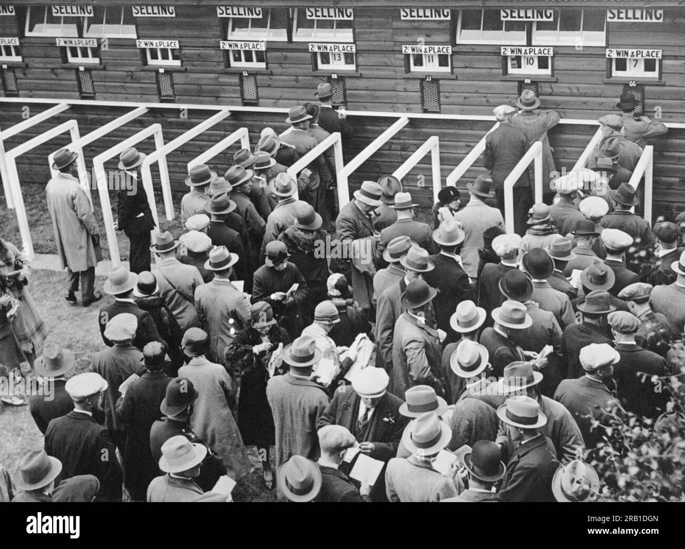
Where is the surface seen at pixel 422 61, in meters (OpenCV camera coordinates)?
(1.11, -2.95, 13.80)

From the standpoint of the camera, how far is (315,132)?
1317cm

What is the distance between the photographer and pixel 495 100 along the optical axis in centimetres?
1334

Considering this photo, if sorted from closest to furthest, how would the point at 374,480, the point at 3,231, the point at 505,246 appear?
the point at 374,480
the point at 505,246
the point at 3,231

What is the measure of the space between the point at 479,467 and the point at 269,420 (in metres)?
2.62

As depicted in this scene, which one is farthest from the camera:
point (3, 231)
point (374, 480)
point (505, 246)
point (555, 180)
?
point (3, 231)

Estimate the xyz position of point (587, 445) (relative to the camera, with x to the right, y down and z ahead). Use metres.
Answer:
(1.92, 1.34, 7.80)

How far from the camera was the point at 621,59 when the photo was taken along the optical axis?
40.8ft

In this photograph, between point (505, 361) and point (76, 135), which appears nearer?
point (505, 361)

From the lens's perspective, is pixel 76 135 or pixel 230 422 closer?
pixel 230 422

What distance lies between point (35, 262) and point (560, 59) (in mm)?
7600

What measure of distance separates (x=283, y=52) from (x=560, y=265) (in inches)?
259

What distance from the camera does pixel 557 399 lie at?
7.86 metres

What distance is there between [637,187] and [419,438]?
5.99m

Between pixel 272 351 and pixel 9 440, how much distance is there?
3.14 metres

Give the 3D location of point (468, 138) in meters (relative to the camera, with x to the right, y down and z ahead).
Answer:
(1.75, -1.88, 13.77)

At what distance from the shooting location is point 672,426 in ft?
26.0

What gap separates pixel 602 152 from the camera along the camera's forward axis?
1171 cm

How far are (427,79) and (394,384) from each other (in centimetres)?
620

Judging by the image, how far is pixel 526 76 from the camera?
42.7 ft

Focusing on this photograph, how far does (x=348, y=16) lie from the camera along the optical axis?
13867 millimetres

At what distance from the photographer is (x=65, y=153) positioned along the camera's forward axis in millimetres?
11836

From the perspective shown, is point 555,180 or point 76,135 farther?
point 76,135
